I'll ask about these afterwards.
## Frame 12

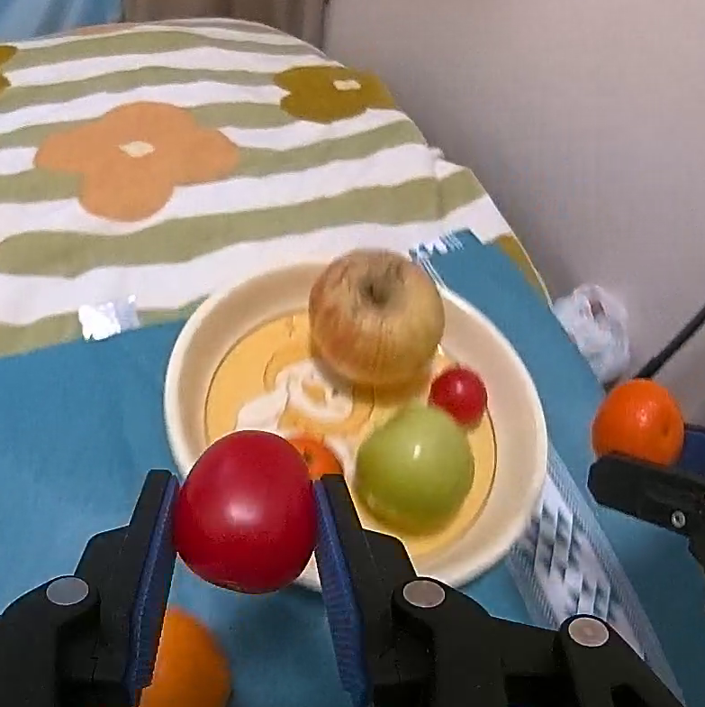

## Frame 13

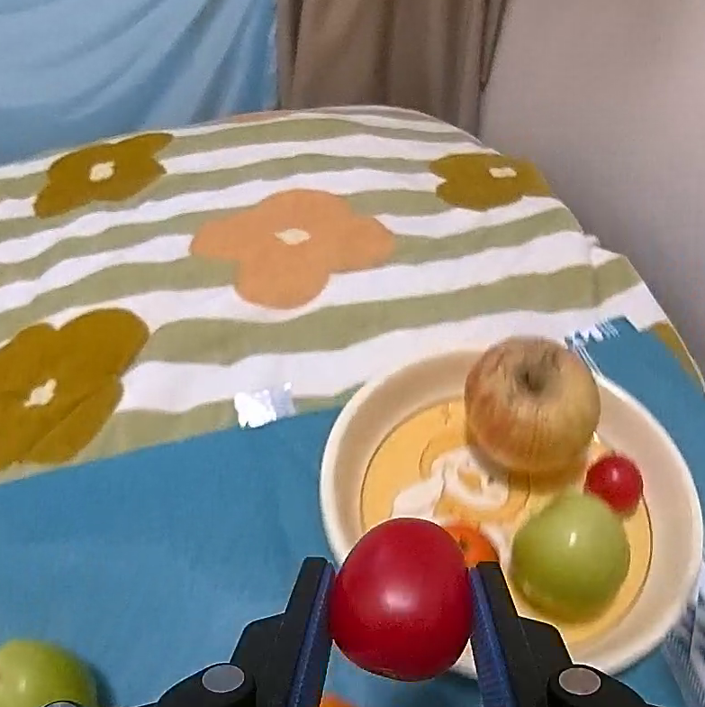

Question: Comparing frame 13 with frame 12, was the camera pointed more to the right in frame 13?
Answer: no

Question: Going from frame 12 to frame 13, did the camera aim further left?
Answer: yes

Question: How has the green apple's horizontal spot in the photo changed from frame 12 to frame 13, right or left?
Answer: right

